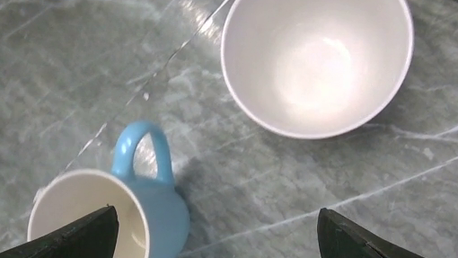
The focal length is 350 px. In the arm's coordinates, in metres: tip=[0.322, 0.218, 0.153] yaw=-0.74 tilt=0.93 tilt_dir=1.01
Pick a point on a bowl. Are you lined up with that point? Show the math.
Bowl: pixel (317, 38)
Where the gripper would land, going straight down: (263, 201)
Offset right in the image: about 0.043 m
Offset up in the image: about 0.122 m
Image right, in the arm's axes = (cos(yaw), sin(yaw)) = (cos(-0.74), sin(-0.74)) = (0.738, -0.674)
Image up, in the arm's axes = (-sin(yaw), cos(yaw)) = (0.674, 0.738)
Move = offset right * image right + offset up * image up = 0.043 * (0.738, -0.674) + 0.122 * (0.674, 0.738) = (0.114, 0.061) m
New position = tip + move = (0.322, 0.218) + (0.114, 0.061) = (0.436, 0.279) m
Length of the move = sqrt(0.114^2 + 0.061^2) = 0.129 m
Lined up (within 0.02 m)? 0.129 >= 0.02, so no
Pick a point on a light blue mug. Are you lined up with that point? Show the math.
Light blue mug: pixel (152, 210)
Where the gripper would land, going straight down: (263, 201)
Offset right in the image: about -0.053 m
Offset up in the image: about -0.003 m
Image right, in the arm's axes = (cos(yaw), sin(yaw)) = (cos(-0.74), sin(-0.74)) = (0.738, -0.674)
Image up, in the arm's axes = (-sin(yaw), cos(yaw)) = (0.674, 0.738)
Move = offset right * image right + offset up * image up = -0.053 * (0.738, -0.674) + (-0.003) * (0.674, 0.738) = (-0.041, 0.034) m
New position = tip + move = (0.322, 0.218) + (-0.041, 0.034) = (0.281, 0.252) m
Length of the move = sqrt((-0.041)^2 + 0.034^2) = 0.053 m
Lined up (within 0.02 m)? 0.053 >= 0.02, so no
